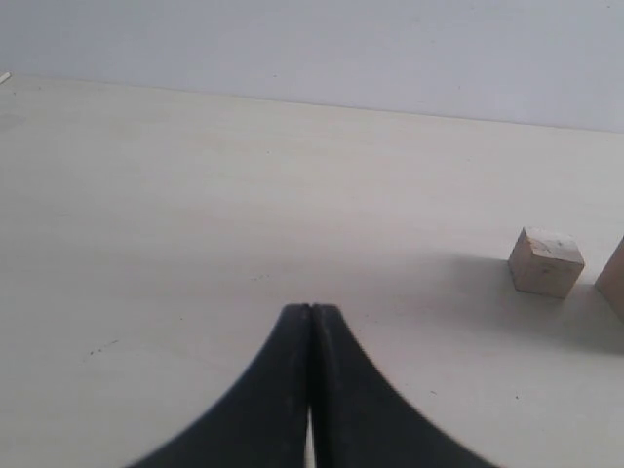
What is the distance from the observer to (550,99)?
2.219 feet

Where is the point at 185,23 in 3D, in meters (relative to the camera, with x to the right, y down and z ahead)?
(-0.158, -0.239, 0.613)

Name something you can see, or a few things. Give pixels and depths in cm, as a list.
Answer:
- smallest cube (545, 261): 37.7 cm
- large cube (614, 278): 39.2 cm

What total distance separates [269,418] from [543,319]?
0.361 meters

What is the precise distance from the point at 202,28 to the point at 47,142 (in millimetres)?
237

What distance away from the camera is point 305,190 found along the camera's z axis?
0.489 m

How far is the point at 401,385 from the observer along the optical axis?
1.022 ft

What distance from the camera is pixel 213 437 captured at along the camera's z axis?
0.211ft

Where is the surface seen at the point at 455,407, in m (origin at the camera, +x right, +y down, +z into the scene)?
(0.091, 0.122, 0.303)

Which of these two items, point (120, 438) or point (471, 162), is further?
point (471, 162)

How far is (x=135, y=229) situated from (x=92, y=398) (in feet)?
0.526

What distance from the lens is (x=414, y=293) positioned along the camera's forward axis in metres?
0.382

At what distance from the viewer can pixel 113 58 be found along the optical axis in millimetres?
640

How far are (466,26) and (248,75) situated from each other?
29.0 centimetres

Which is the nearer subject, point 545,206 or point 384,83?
point 545,206

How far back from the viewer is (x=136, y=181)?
472 mm

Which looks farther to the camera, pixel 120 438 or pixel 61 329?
pixel 61 329

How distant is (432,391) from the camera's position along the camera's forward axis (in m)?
0.311
